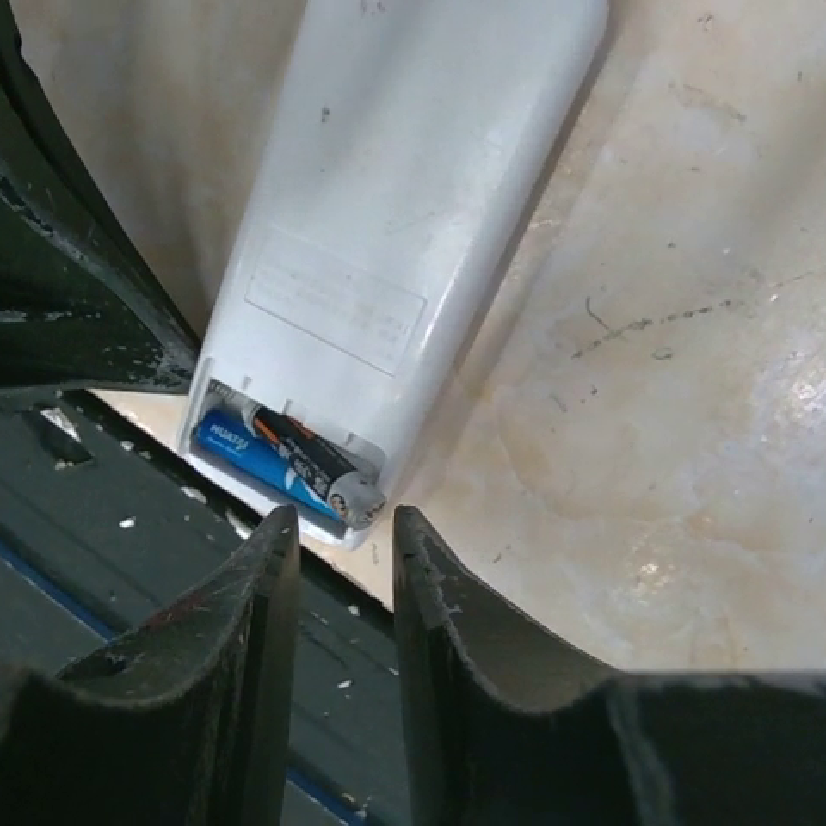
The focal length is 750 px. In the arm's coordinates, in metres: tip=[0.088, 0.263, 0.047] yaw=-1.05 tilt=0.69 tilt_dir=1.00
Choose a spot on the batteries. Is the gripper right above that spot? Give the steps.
Batteries: pixel (289, 456)
Spot straight below the gripper: (382, 486)
Offset right in the picture ≈ -0.023 m
Offset up in the picture ≈ 0.005 m
Picture right, in the arm's axes = (cos(yaw), sin(yaw)) = (cos(-1.05), sin(-1.05)) = (0.498, -0.867)
Picture up, in the arm's axes = (-sin(yaw), cos(yaw)) = (0.867, 0.498)
Move = offset right · picture right + offset up · picture up = -0.023 · (0.498, -0.867) + 0.005 · (0.867, 0.498) = (-0.007, 0.022) m
New position = tip + move = (0.088, 0.263) + (-0.007, 0.022) = (0.081, 0.285) m
Distance to move = √((-0.007)² + 0.022²) = 0.023 m
Lined up (within 0.02 m)? 0.023 ≥ 0.02, so no
